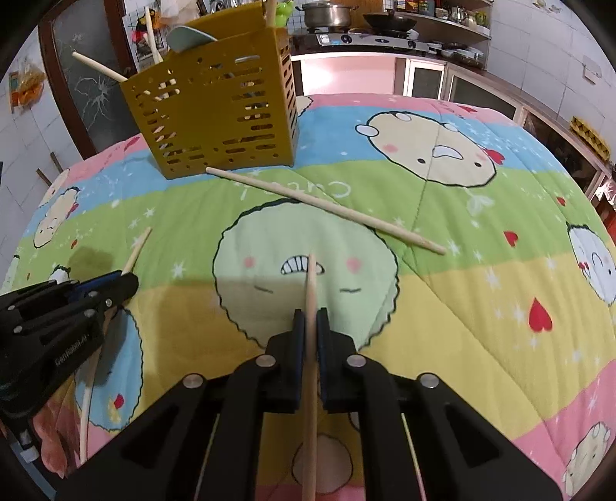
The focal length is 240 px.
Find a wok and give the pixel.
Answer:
[389, 21]

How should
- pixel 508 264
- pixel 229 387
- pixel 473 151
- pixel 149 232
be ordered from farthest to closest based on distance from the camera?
1. pixel 473 151
2. pixel 149 232
3. pixel 508 264
4. pixel 229 387

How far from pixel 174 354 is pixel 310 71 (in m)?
1.115

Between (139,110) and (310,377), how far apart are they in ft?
0.839

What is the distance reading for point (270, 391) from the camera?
6.6 centimetres

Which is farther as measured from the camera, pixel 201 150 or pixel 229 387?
pixel 201 150

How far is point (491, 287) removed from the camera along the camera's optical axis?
11.6 centimetres

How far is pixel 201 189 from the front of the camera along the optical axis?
198 mm

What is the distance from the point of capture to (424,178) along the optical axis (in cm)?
17.6

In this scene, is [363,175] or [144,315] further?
[363,175]

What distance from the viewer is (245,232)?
158mm

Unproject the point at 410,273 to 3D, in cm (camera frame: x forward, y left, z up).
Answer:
(13.2, -6.1, -1.2)

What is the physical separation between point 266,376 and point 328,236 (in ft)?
0.327

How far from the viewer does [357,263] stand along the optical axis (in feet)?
0.457

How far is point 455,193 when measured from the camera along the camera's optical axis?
163mm

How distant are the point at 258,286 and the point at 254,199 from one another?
7.6 centimetres

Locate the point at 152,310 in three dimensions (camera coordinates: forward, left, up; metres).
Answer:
(0.130, 0.104, -0.038)

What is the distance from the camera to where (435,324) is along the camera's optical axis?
113 millimetres
